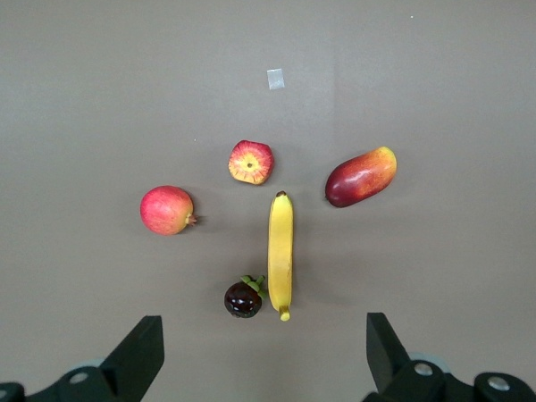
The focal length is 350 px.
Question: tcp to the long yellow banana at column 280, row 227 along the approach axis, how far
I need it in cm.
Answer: Along where the gripper points, the separation between its tips and the long yellow banana at column 280, row 227 is 37.6 cm.

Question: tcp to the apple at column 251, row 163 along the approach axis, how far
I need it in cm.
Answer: Along where the gripper points, the separation between its tips and the apple at column 251, row 163 is 34.9 cm.

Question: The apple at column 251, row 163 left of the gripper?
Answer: Yes

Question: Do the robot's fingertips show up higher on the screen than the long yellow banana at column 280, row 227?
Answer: No.

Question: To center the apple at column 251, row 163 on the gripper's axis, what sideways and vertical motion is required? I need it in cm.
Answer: The in-plane displacement from the gripper axis to the apple at column 251, row 163 amounts to 4.5 cm to the left and 7.3 cm up.

